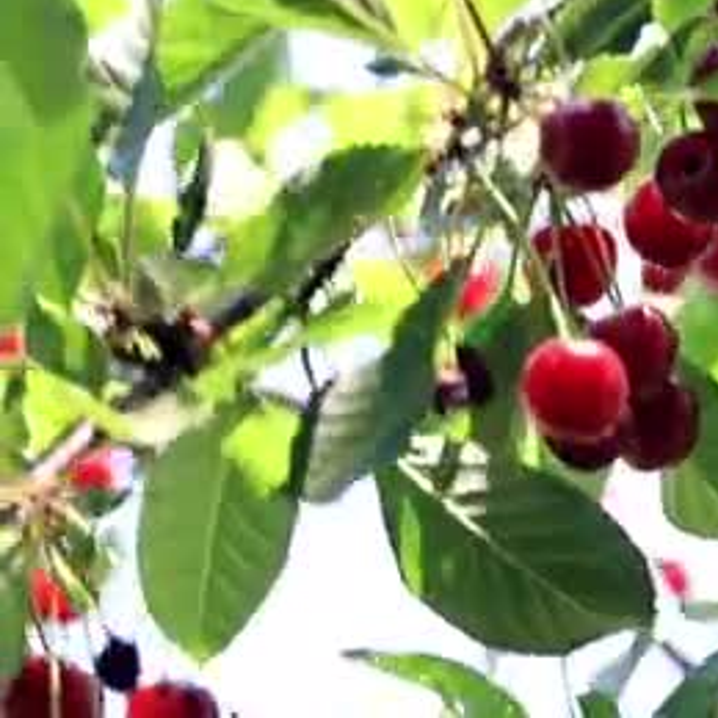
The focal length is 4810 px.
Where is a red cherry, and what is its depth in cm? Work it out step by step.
Position in the image: (575, 390)
Edge pixels: (526, 360), (622, 418)
Apparent size = √((622 - 526)² + (418 - 360)²) = 112 px
Physical size ≈ 1.9 cm
Depth = focal length × physical size / apparent size = 4810 × 1.9 / 112 = 81.6 cm
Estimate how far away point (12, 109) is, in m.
0.780
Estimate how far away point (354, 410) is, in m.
0.795
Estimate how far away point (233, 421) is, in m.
0.812
